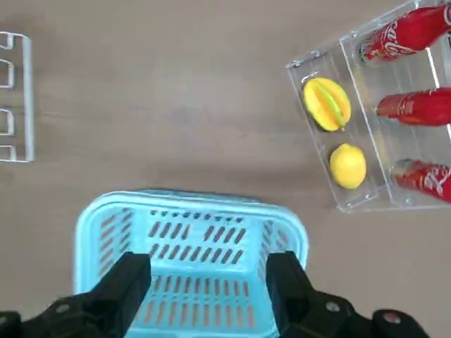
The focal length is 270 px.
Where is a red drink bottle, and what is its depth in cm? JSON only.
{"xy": [404, 36], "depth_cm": 33.4}
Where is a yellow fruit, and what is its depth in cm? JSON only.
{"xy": [348, 163], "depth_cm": 49.7}
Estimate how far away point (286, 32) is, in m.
0.506
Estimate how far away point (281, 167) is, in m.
0.548
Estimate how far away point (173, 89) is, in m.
0.512
